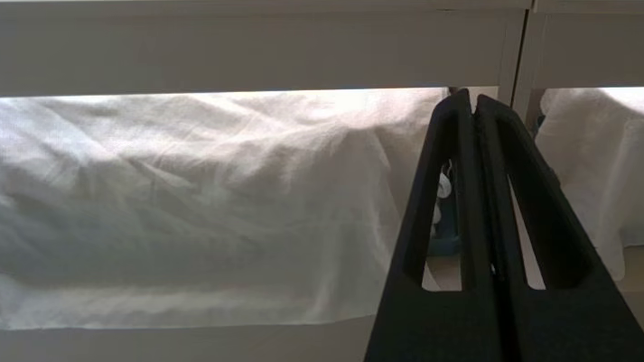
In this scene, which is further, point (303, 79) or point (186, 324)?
point (186, 324)

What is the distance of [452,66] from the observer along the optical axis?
0.520m

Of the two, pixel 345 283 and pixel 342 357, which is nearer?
pixel 345 283

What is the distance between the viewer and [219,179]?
0.816 meters

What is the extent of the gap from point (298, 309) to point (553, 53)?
51.8cm

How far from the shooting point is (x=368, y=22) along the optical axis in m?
0.487

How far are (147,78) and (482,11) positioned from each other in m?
0.303

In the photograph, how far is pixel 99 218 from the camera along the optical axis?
34.09 inches

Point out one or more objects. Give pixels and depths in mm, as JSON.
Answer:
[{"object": "shelf cloths", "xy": [141, 204], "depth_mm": 846}]

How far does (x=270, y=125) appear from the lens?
821 mm

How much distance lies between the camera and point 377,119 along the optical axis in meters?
0.770

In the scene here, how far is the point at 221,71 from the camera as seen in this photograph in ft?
1.781

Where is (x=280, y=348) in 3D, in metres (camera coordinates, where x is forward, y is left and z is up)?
(0.957, 0.060, -0.257)

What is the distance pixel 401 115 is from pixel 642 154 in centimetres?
33.1

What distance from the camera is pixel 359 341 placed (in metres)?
0.933

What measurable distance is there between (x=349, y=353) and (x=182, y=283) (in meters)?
0.282

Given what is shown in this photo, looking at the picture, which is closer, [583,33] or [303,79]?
[583,33]

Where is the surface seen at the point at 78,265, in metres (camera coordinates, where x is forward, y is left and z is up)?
(0.903, 0.336, -0.116)
